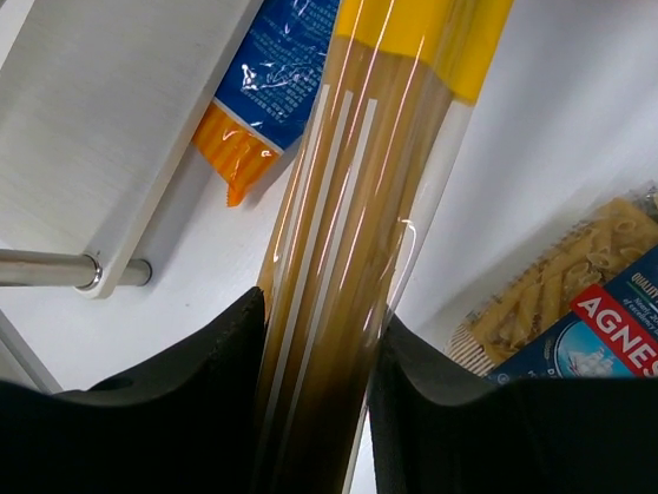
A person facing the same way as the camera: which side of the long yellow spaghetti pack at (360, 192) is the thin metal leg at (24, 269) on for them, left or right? left
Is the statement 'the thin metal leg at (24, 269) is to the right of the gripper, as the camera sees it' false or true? false
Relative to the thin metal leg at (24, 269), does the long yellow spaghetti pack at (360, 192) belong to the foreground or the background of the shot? the foreground
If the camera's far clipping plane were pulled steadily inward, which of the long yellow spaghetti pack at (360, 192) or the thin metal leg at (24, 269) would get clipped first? the thin metal leg
